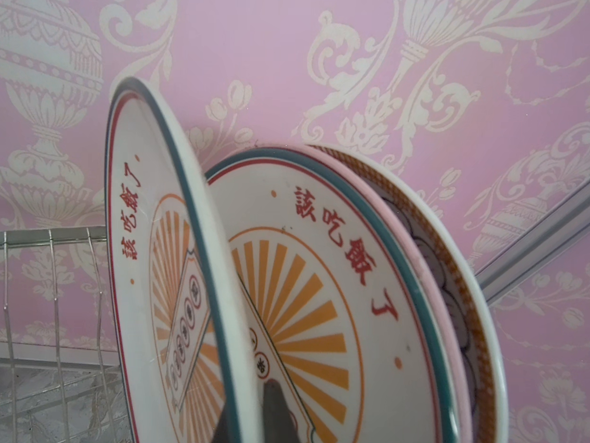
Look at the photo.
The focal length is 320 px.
(1) the camera and the surface at (320,274) less than 10 cm apart?
Solution: No.
(2) I want to know how far the sunburst plate at (146,286) is from the camera. Measure in centimetres.
Solution: 18.0 cm.
(3) Which has more distance from the camera: the surface at (544,117) or the surface at (483,219)?
Solution: The surface at (483,219).
(4) Length of the straight line joining the surface at (544,117) and the sunburst plate at (146,286)? Measure in centimetres.
Solution: 41.7 cm.
(5) Q: distance between the surface at (483,219) and the surface at (173,301)? Measure in centimetres.
Solution: 43.0 cm.
(6) distance camera the surface at (53,201)
Measure in centimetres.
Solution: 30.1 cm.
(7) I'd like the distance from the camera to the surface at (206,120). Measure in centimetres.
Solution: 28.8 cm.
(8) More than 6.8 cm between the camera and the surface at (173,301)?
Solution: Yes.
